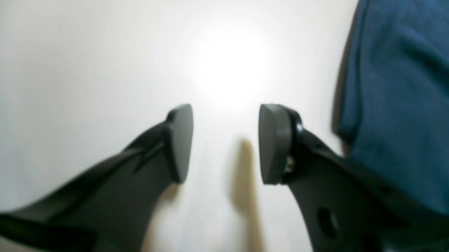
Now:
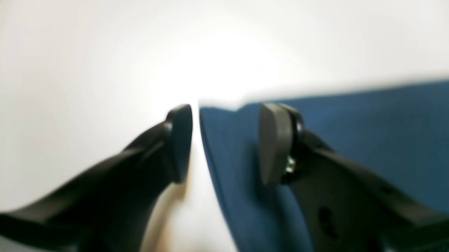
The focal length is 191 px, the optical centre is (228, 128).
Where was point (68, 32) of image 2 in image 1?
out of view
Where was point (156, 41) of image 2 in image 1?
out of view
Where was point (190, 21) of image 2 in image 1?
out of view
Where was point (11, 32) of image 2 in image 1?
out of view
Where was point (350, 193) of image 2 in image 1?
on the gripper
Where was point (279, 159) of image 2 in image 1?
on the gripper
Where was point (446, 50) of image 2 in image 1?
out of view
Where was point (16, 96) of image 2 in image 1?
out of view
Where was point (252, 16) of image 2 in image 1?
out of view
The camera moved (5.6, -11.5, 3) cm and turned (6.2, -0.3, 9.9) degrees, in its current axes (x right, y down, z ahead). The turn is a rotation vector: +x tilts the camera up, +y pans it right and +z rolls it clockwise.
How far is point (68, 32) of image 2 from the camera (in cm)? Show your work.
Match in image 1: out of view, so can't triangulate
Estimated depth ≈ 17.3 cm
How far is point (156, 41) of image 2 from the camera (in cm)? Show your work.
Match in image 1: out of view, so can't triangulate
Estimated depth ≈ 17.6 cm
